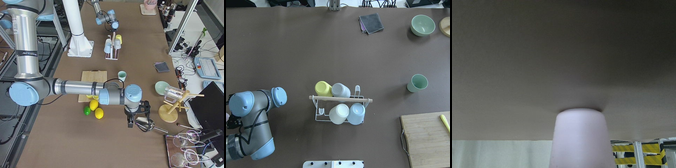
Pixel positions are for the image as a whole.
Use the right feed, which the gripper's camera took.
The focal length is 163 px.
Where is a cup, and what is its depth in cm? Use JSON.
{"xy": [579, 139], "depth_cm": 15.9}
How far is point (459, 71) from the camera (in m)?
0.09
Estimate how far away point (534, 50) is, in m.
0.07
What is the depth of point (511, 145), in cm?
130.5
